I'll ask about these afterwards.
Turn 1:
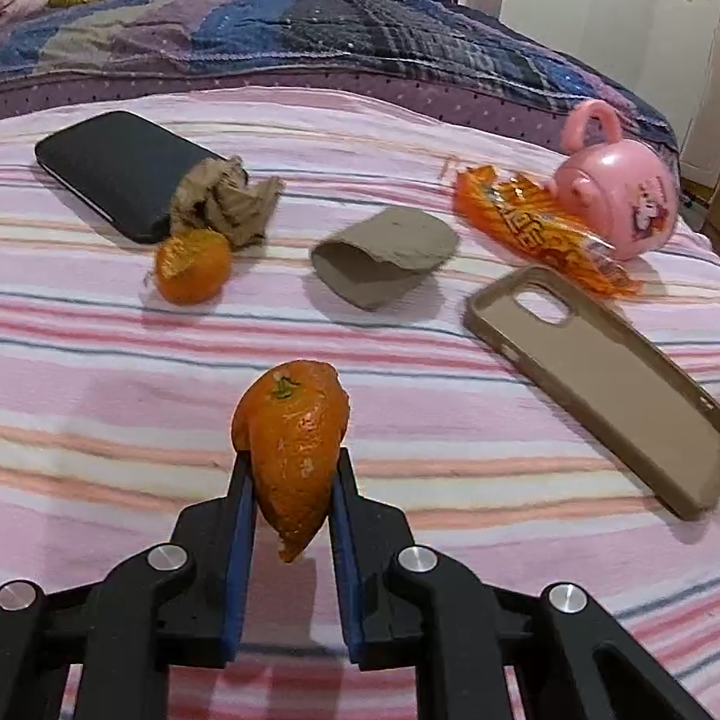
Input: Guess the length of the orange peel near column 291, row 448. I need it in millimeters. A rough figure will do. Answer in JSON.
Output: {"answer_mm": 41}
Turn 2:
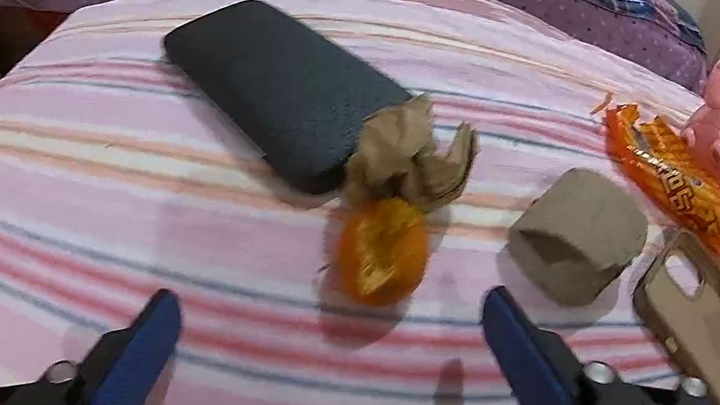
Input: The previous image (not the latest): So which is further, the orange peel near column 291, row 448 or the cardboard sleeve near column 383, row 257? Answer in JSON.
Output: {"answer": "cardboard sleeve"}
